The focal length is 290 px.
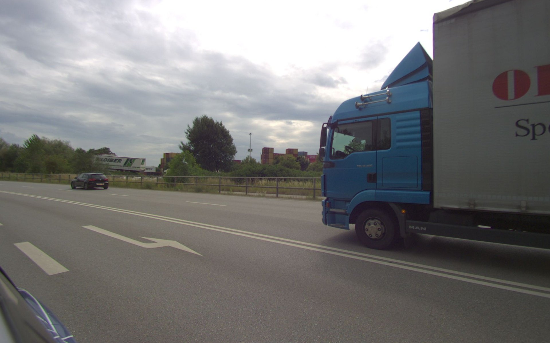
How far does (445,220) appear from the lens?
4.60 meters

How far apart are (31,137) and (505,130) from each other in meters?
80.3

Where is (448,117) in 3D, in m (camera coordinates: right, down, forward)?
(2.89, -0.84, 4.64)

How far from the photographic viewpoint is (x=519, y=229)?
4.28 metres

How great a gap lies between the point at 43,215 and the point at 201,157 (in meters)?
43.5

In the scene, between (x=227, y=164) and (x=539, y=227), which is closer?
(x=539, y=227)

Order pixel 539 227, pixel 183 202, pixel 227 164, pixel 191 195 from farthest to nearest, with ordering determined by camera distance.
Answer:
1. pixel 227 164
2. pixel 191 195
3. pixel 183 202
4. pixel 539 227

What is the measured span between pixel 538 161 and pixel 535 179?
0.96 ft

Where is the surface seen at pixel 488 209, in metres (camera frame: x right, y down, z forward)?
(3.22, 0.56, 4.23)

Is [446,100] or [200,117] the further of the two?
[200,117]

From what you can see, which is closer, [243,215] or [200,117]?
[243,215]

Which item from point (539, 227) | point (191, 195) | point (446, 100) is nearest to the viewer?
point (539, 227)

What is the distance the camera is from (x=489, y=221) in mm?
4229

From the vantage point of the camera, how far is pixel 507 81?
4203 mm

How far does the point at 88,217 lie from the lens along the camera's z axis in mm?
9416

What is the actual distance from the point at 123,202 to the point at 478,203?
1470 cm

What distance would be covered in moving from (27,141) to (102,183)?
2148 inches

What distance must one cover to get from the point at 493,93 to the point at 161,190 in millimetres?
23206

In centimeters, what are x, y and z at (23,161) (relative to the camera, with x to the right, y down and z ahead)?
(-5922, -219, 6854)

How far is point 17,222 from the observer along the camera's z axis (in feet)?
28.1

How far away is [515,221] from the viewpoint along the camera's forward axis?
14.4 feet

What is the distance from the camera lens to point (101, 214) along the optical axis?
33.7ft

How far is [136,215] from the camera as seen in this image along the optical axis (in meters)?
9.73
